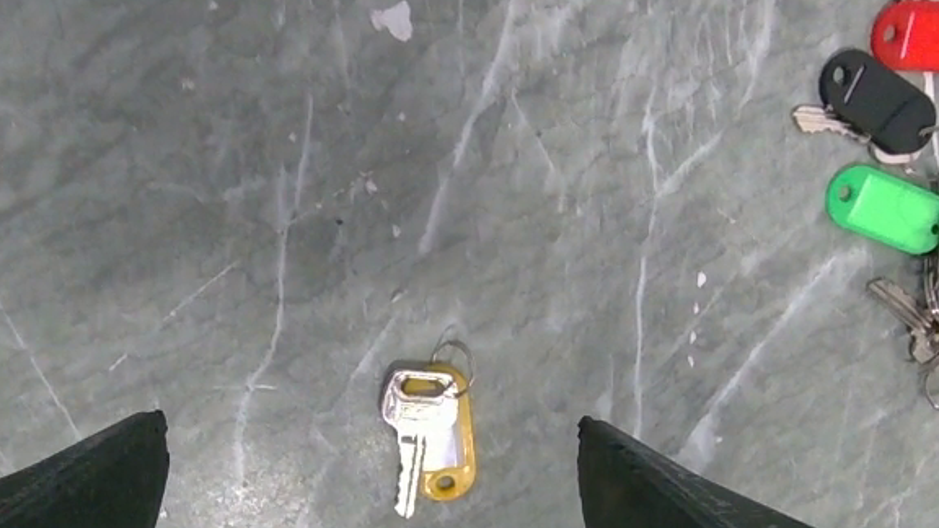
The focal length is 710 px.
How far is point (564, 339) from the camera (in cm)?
24.3
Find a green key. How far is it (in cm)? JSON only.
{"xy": [892, 212], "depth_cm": 25.0}
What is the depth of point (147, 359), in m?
0.217
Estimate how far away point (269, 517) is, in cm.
23.8
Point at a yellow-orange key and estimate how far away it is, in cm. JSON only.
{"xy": [450, 450], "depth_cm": 24.1}
